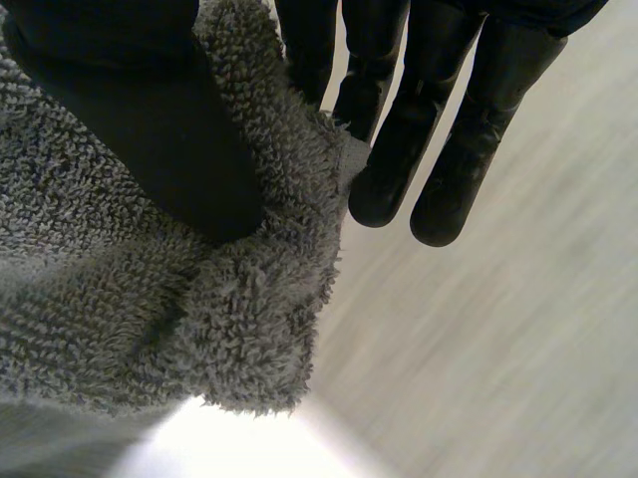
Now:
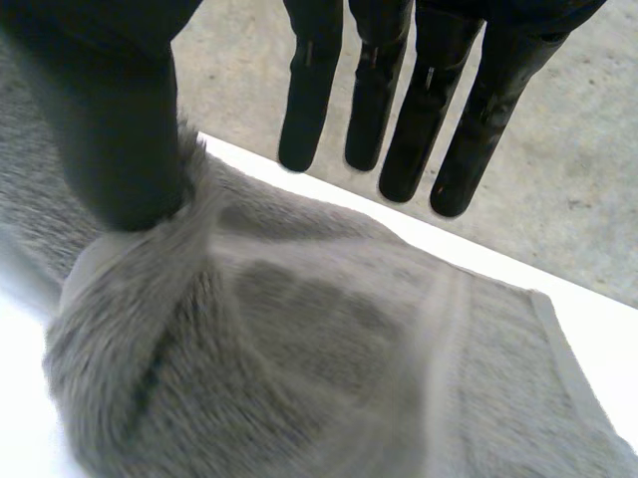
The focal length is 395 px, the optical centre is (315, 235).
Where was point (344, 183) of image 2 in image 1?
[338, 419]
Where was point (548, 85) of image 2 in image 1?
[609, 399]
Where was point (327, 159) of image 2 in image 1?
[327, 384]
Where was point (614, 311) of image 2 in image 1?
out of view
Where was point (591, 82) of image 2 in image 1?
out of view
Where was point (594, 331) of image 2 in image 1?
out of view
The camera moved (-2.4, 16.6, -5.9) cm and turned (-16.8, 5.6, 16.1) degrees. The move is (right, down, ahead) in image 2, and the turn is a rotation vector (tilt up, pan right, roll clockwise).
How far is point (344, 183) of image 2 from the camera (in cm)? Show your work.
In image 1: (338, 419)
Lens distortion: small
Without the rotation = (338, 419) rotated by (16.8, -5.6, -16.1) degrees = (330, 286)
Disparity in y = 286 - 183 = 103 px
Pixels from centre = 286 - 235 = 51 px
Depth = (focal length * move down - pixels from centre * move ahead) / disparity = (395 * 16.6 - 51 * (-5.9)) / 103 = (6557 - (-300.9)) / 103 = 6857.9 / 103 = 66.6 cm
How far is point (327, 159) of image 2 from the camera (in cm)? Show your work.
In image 1: (327, 384)
Lens distortion: small
Without the rotation = (327, 384) rotated by (16.8, -5.6, -16.1) degrees = (312, 260)
Disparity in y = 260 - 159 = 101 px
Pixels from centre = 260 - 235 = 25 px
Depth = (focal length * move down - pixels from centre * move ahead) / disparity = (395 * 16.6 - 25 * (-5.9)) / 101 = (6557 - (-147.5)) / 101 = 6704.5 / 101 = 66.4 cm
